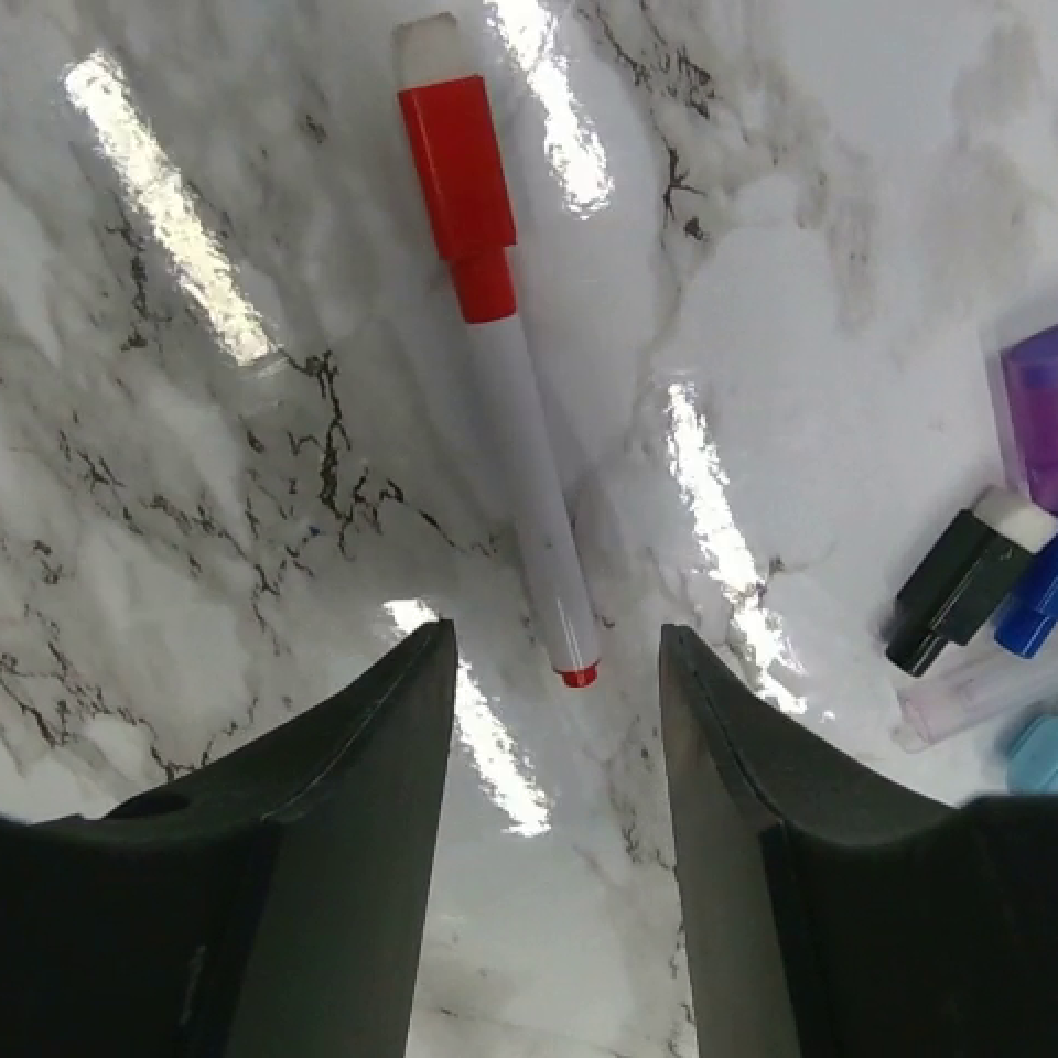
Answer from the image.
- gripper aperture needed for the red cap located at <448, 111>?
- 1.2 cm
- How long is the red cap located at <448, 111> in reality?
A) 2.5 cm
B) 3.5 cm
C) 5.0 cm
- B)
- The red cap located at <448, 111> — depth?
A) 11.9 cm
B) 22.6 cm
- A)
